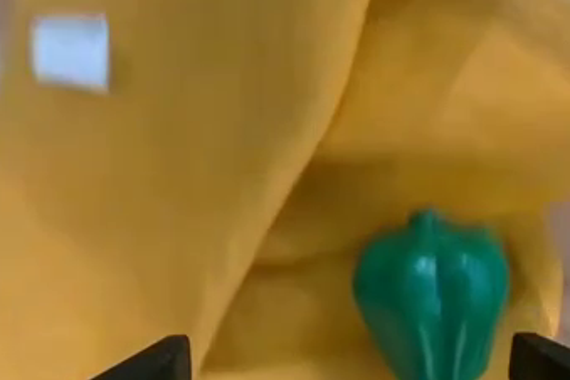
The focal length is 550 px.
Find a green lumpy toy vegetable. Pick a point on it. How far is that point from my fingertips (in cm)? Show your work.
Where the fingertips would meet: pixel (358, 356), depth ≈ 10.9 cm
Green lumpy toy vegetable: pixel (431, 273), depth ≈ 16.0 cm
Forward = object depth − fingertip depth = 16.0 − 10.9 = 5.1 cm
Right of the fingertips ≈ 2.6 cm
Down from the fingertips ≈ -1.6 cm
Distance = √(forward² + right² + down²) = √(5.1² + 2.6² + (-1.6)²) = 5.9 cm
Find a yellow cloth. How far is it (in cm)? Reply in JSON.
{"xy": [348, 91], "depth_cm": 16.3}
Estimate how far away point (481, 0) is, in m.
0.147
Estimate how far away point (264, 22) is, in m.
0.157
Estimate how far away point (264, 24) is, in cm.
15.7
